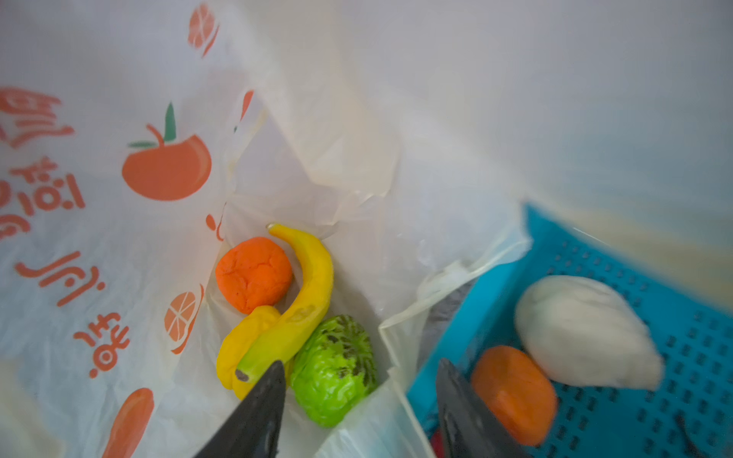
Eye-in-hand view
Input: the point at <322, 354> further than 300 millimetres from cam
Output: No
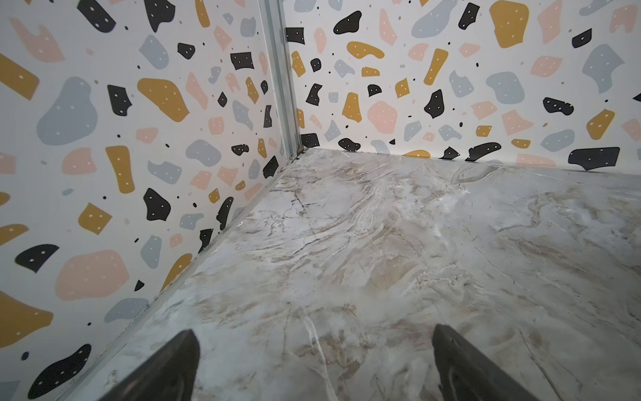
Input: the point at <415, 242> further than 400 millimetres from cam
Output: No
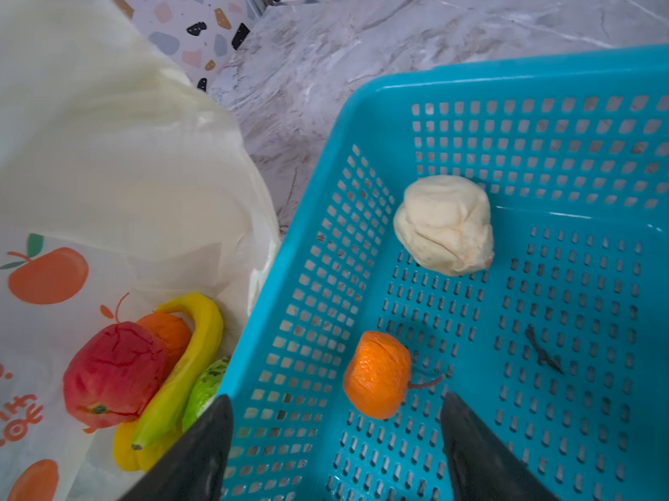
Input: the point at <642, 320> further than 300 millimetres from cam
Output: No
